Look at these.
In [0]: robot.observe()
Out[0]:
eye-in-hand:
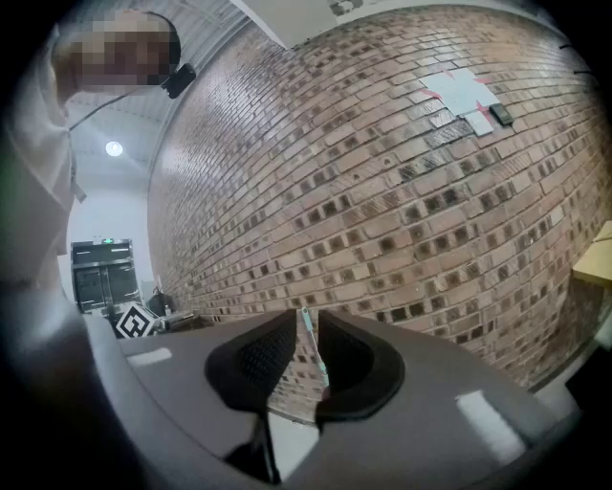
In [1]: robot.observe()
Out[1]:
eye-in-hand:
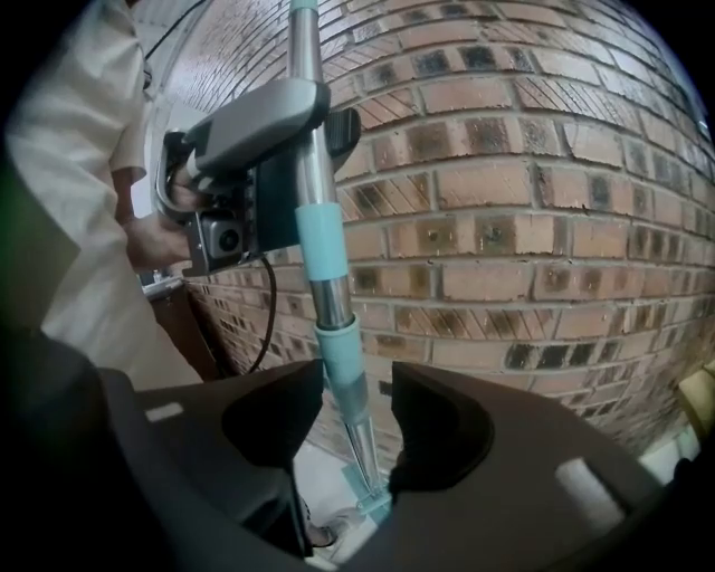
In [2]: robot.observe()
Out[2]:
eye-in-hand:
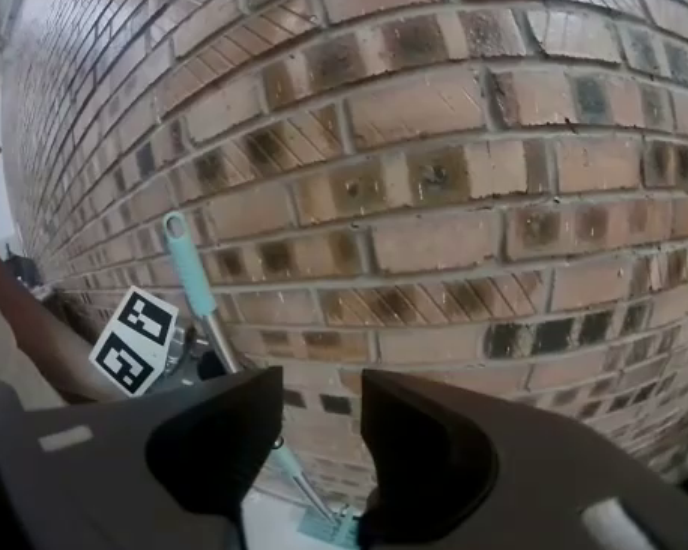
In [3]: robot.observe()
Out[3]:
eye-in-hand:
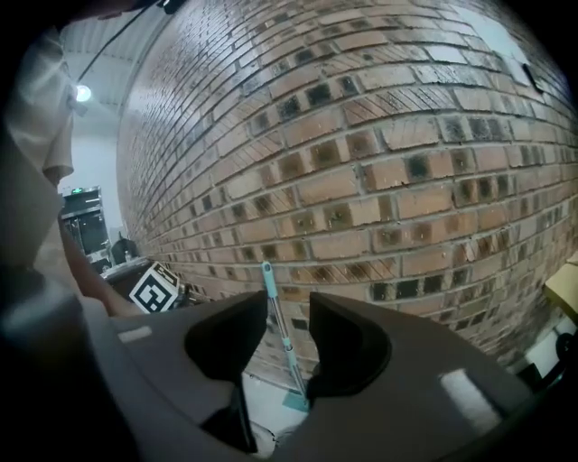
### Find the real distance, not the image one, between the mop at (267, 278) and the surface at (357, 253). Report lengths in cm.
About 22.4 cm.

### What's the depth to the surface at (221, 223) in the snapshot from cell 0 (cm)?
Looks like 83.3 cm.

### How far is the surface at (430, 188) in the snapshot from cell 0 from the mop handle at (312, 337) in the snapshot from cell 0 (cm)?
That's roughly 71.8 cm.

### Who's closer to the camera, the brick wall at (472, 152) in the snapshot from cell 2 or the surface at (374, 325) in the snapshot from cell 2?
That's the brick wall at (472, 152) in the snapshot from cell 2.

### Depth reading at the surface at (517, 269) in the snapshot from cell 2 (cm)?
I'd say 19.1 cm.

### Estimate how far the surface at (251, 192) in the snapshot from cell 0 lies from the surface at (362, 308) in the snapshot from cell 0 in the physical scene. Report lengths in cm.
roughly 71.9 cm

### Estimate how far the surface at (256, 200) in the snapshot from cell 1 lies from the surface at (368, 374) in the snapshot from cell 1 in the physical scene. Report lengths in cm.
Roughly 36.1 cm in a straight line.

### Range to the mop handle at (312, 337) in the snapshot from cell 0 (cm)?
I'd say 56.3 cm.

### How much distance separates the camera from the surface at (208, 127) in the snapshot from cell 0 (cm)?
That's 95.8 cm.

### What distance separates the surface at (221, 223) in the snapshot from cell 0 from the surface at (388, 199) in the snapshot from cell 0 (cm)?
My estimate is 90.4 cm.

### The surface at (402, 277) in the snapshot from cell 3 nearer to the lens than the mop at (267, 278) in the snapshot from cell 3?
yes

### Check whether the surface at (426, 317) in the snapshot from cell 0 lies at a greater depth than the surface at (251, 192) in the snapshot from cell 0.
no

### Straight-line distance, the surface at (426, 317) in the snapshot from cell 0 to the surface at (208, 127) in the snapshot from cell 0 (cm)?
Somewhere around 190.2 cm.

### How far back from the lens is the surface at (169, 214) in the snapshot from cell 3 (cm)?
Around 55.0 cm.

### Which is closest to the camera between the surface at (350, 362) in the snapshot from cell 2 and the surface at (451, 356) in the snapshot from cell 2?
The surface at (451, 356) in the snapshot from cell 2 is in front.

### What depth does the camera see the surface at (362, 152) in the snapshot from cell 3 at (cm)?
That's 20.4 cm.

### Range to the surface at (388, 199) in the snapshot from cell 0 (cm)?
Around 40.8 cm.

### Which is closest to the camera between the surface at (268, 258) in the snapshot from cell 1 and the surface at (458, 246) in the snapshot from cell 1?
That's the surface at (458, 246) in the snapshot from cell 1.

